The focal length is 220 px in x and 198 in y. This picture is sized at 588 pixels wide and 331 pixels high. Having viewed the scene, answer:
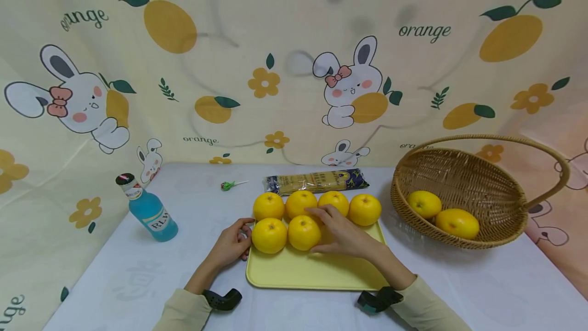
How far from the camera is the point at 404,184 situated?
60.4cm

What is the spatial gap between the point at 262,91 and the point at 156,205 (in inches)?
13.84

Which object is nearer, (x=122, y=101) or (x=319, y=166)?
(x=122, y=101)

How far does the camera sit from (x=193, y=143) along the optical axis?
64.3 centimetres

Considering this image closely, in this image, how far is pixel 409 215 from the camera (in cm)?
45.9

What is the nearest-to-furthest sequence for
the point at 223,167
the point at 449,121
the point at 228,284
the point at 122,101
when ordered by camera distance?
1. the point at 228,284
2. the point at 122,101
3. the point at 449,121
4. the point at 223,167

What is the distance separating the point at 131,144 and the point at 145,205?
0.198 metres

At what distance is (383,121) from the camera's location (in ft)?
1.834

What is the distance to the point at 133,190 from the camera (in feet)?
1.308

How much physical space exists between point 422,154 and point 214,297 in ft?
2.013

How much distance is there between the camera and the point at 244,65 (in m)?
0.449

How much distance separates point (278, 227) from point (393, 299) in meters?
0.242

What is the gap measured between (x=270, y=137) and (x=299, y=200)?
221mm

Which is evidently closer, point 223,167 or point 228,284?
point 228,284

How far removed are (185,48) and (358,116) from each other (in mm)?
405

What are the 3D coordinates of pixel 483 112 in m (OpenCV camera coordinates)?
(0.475, -0.144, 0.536)

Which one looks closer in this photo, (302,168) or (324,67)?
(324,67)

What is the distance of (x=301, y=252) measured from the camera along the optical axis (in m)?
0.483

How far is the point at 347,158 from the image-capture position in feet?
2.250

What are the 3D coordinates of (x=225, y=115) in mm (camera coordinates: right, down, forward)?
(-156, -137, 542)

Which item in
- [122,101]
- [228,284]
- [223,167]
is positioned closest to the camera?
[228,284]

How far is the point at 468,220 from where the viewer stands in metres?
0.458

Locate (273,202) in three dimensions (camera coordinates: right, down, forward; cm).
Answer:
(-3.4, 9.3, 50.4)
